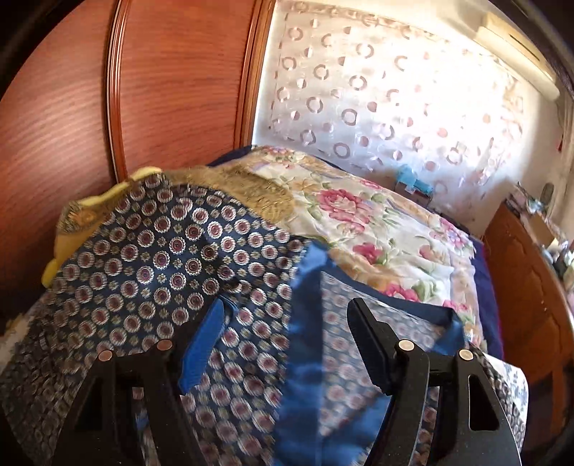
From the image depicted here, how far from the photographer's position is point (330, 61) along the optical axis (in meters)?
1.205

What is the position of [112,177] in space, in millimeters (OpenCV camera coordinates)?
(-482, -195, 470)

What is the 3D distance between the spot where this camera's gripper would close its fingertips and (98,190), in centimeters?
62.2

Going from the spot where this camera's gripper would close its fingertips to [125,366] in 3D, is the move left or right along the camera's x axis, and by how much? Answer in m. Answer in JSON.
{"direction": "left", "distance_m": 0.058}

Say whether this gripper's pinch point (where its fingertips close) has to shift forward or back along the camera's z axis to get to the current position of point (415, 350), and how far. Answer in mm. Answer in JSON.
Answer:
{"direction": "back", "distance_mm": 63}

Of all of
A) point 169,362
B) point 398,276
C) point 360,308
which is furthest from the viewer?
point 398,276

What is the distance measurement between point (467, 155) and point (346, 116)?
959mm

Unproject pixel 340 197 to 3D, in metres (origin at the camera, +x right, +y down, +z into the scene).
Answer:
(0.189, -0.172, 0.752)

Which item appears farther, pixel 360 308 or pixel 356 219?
pixel 356 219

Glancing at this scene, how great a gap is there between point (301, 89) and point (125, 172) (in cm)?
148.9

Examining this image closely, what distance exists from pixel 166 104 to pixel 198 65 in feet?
0.590

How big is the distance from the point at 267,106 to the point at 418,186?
1345 millimetres

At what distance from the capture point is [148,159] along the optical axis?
0.559 m

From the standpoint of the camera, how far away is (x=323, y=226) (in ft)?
1.925

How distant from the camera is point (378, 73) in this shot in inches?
44.08

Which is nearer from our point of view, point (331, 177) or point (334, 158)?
point (331, 177)

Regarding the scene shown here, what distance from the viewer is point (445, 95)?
976mm

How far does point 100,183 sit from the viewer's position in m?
0.435

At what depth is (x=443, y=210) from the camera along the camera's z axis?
142.4cm

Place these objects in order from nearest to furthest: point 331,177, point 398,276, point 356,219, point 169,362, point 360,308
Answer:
point 169,362, point 360,308, point 398,276, point 356,219, point 331,177

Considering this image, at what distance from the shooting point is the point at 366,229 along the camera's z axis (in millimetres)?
636

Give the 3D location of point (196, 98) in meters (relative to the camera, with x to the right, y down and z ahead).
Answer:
(-0.303, -0.509, 0.599)

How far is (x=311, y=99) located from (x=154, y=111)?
1.341 meters

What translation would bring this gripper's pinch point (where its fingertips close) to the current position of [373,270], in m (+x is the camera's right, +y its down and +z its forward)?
(0.199, 0.015, 0.355)

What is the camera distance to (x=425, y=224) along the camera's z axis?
763 millimetres

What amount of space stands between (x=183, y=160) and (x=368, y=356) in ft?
2.667

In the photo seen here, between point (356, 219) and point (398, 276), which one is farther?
point (356, 219)
